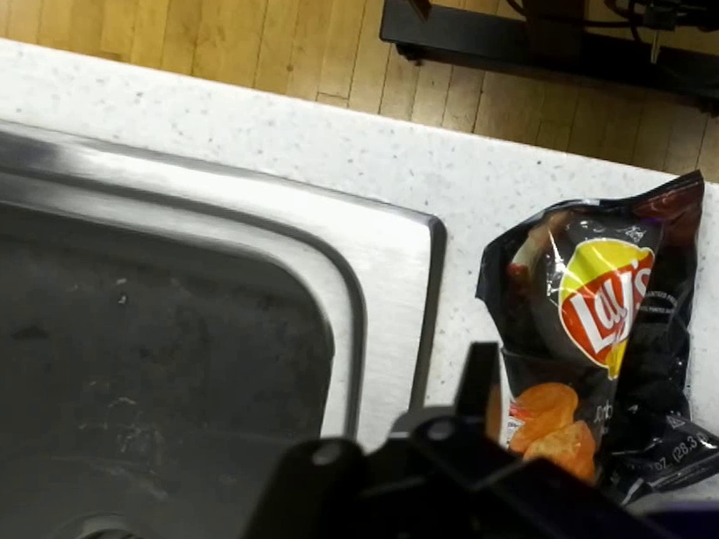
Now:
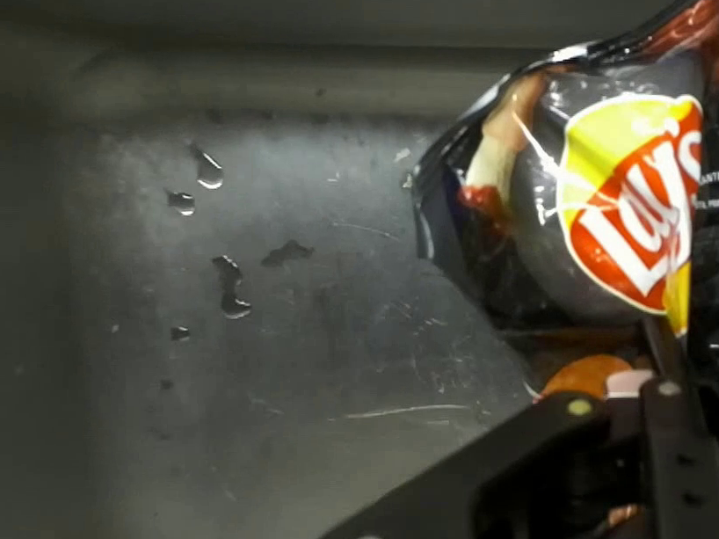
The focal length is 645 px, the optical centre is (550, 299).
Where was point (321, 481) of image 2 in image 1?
[25, 502]
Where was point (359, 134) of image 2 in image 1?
[92, 262]
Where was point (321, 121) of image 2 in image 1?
[67, 250]
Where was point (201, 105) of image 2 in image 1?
out of view
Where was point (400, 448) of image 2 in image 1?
[88, 487]
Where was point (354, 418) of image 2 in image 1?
[58, 459]
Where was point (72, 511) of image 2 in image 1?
out of view
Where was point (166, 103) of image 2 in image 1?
out of view
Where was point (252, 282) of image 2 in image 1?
[1, 349]
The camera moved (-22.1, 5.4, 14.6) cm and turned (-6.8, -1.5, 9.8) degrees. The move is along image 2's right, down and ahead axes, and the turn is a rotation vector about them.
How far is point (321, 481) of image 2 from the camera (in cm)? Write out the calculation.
In image 1: (25, 502)
Lens distortion: small
Without the rotation = (25, 502) rotated by (6.8, 1.5, -9.8) degrees = (104, 497)
Shift in x = 104 - 321 = -217 px
Pixels from centre = 104 - 550 = -446 px
Depth = (focal length * move right - pixels from centre * move ahead) / shift = (645 * (-22.1) - (-446) * 14.6) / (-217) = (-14254.5 - (-6511.6)) / (-217) = -7742.9 / (-217) = 35.7 cm
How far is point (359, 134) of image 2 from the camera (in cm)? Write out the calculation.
In image 1: (92, 262)
Lens distortion: small
Without the rotation = (92, 262) rotated by (6.8, 1.5, -9.8) degrees = (108, 263)
Shift in x = 108 - 359 = -251 px
Pixels from centre = 108 - 550 = -442 px
Depth = (focal length * move right - pixels from centre * move ahead) / shift = (645 * (-22.1) - (-442) * 14.6) / (-251) = (-14254.5 - (-6453.2)) / (-251) = -7801.3 / (-251) = 31.1 cm
